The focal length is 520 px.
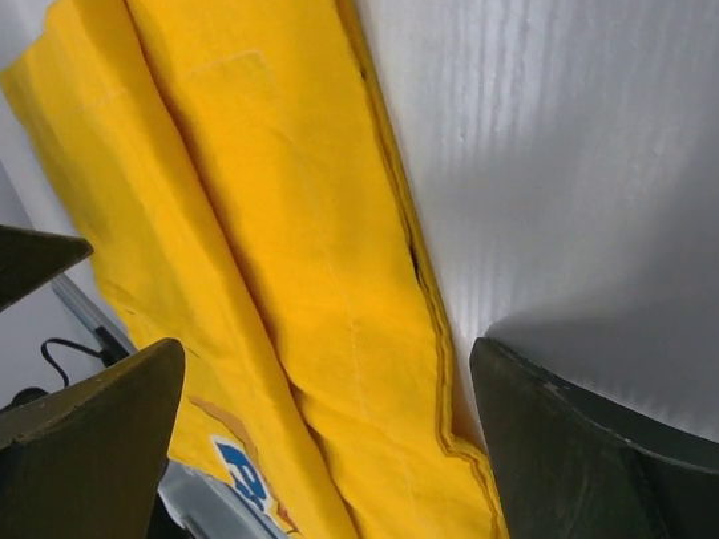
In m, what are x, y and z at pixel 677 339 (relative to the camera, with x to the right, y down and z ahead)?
(0.064, 0.014, 0.106)

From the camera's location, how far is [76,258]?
0.38 meters

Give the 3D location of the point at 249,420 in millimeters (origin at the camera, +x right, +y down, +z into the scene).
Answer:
(-64, 87, 297)

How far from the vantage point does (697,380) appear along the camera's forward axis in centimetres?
10.7

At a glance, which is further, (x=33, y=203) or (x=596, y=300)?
(x=33, y=203)

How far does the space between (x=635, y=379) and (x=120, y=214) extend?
0.31 metres

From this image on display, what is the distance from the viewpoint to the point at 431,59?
4.57 inches

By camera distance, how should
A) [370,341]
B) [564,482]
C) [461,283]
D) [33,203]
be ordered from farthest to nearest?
[33,203], [370,341], [461,283], [564,482]

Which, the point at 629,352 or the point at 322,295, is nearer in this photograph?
the point at 629,352

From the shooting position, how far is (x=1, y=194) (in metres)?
0.67

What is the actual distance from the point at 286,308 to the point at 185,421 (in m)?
0.32

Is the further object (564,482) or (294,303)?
(294,303)

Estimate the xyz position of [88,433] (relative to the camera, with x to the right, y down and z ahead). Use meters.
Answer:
(-0.048, 0.029, 0.089)

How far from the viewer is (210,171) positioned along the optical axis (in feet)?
0.69

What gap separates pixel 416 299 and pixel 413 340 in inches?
0.66

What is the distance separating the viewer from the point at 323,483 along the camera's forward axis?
0.27 metres

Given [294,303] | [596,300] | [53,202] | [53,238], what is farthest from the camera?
[53,202]

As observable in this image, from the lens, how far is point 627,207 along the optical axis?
0.10 metres

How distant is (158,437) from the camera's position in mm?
126

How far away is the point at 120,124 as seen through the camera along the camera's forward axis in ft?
0.68

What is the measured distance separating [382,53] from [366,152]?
1.00 inches

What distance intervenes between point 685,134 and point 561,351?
5.9 cm

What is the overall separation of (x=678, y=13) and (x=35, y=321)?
89.0 centimetres
